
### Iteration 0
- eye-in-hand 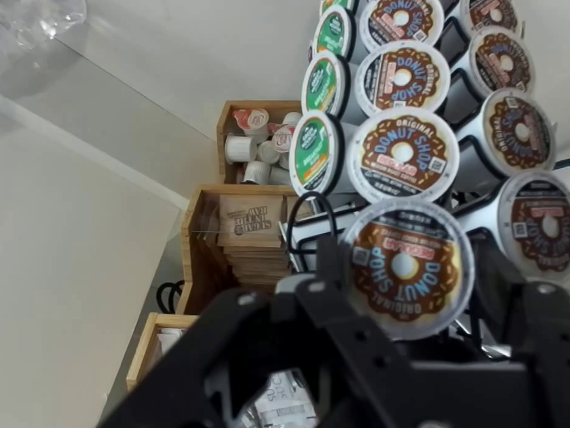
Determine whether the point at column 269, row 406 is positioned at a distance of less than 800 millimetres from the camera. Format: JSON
{"answer": true}
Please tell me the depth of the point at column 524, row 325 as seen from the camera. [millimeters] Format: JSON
{"answer_mm": 106}
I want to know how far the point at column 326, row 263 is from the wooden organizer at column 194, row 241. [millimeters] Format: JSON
{"answer_mm": 314}

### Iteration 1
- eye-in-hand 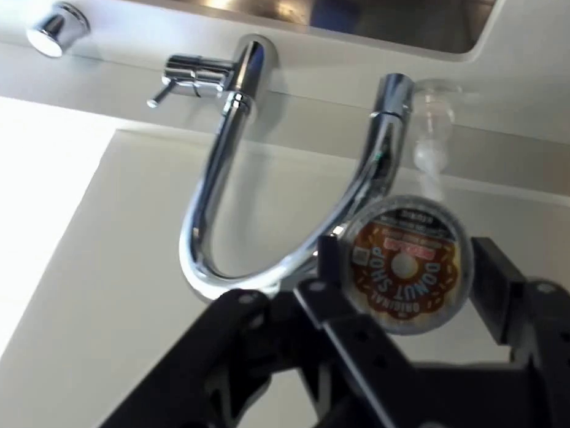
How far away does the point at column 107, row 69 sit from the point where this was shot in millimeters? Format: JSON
{"answer_mm": 658}
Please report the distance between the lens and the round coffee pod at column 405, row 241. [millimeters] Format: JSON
{"answer_mm": 158}
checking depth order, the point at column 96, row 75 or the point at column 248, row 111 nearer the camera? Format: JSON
{"answer": "point at column 248, row 111"}
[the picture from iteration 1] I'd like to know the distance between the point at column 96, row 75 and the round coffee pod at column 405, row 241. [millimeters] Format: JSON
{"answer_mm": 614}

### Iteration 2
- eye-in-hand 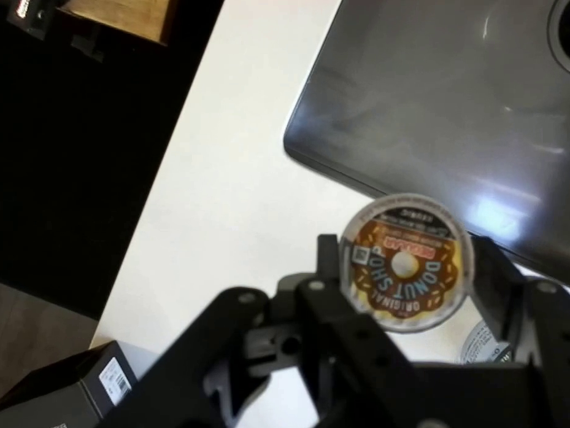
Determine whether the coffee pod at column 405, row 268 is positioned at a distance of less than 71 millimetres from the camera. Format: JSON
{"answer": false}
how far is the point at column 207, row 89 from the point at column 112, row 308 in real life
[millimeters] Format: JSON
{"answer_mm": 206}
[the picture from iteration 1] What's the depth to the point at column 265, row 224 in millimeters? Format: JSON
{"answer_mm": 571}

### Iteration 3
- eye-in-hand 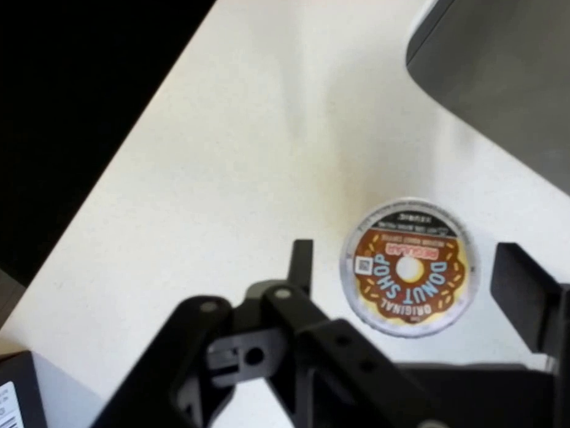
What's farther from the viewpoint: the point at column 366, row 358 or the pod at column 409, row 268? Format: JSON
{"answer": "pod at column 409, row 268"}

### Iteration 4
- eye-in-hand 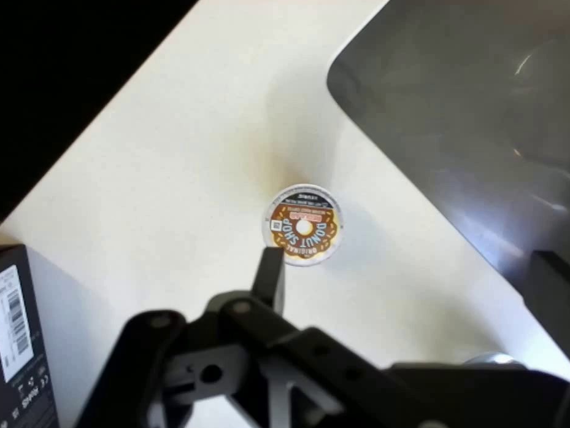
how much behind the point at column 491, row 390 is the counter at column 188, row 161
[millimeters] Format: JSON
{"answer_mm": 212}
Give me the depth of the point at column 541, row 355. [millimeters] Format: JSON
{"answer_mm": 332}
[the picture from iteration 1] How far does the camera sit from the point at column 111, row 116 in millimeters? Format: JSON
{"answer_mm": 613}
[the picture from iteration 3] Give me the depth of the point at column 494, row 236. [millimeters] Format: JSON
{"answer_mm": 194}
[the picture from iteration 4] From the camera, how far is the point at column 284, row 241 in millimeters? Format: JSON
{"answer_mm": 261}
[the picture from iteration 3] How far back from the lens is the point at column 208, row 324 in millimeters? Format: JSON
{"answer_mm": 107}
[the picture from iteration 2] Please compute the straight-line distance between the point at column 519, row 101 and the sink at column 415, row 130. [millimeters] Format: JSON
{"answer_mm": 130}
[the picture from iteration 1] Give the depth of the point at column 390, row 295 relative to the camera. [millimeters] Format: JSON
{"answer_mm": 157}
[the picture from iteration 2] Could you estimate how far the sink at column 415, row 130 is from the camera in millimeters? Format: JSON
{"answer_mm": 533}
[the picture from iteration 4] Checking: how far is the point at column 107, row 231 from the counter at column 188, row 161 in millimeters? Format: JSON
{"answer_mm": 72}
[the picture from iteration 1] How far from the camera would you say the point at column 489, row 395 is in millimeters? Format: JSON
{"answer_mm": 85}
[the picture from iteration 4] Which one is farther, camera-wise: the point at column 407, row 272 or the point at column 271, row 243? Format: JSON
{"answer": "point at column 407, row 272"}
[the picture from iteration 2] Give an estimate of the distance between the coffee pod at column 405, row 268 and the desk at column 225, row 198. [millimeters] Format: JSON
{"answer_mm": 246}
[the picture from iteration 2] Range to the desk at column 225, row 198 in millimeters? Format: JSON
{"answer_mm": 382}
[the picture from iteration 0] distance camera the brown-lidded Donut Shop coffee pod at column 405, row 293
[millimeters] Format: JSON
{"answer_mm": 159}
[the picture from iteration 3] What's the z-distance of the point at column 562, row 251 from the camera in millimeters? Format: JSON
{"answer_mm": 190}
